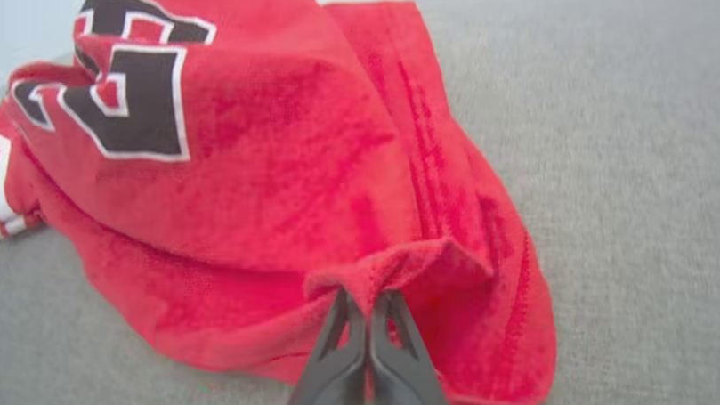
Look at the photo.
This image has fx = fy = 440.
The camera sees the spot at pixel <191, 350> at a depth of 159 millimeters.
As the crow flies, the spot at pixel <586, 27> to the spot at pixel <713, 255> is 185 millimeters.
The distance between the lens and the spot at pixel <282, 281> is 171 millimeters.
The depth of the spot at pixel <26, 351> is 189 millimeters.
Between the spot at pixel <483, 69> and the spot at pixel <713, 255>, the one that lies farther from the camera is the spot at pixel <483, 69>.
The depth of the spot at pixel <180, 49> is 176 millimeters.
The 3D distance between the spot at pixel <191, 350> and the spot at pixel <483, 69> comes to 209 millimeters.
